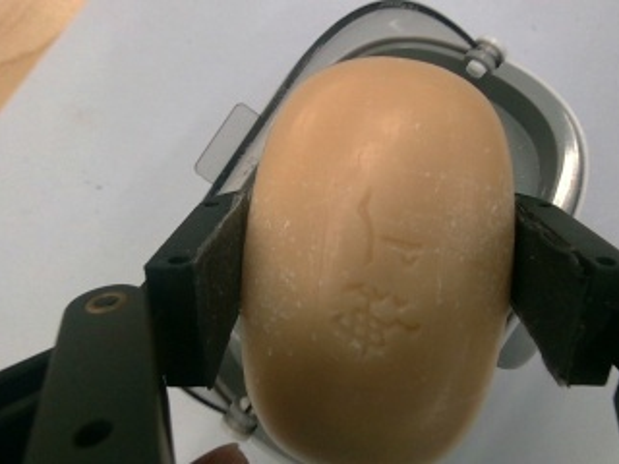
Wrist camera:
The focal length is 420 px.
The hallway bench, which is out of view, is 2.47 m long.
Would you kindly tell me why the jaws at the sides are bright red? The jaws at the sides are actually black, not bright red.
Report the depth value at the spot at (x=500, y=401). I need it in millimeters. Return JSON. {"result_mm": 153}
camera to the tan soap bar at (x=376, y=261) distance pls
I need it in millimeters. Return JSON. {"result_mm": 77}
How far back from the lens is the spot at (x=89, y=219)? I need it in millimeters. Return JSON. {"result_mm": 179}
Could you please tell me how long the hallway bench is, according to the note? According to the note, the hallway bench is 2.47 m long.
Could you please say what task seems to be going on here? The gripper seems to be picking up a bar of soap from an open container or placing it in one.
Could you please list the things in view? Soap bar, gray container with clear lid, black gripper jaws, white surface
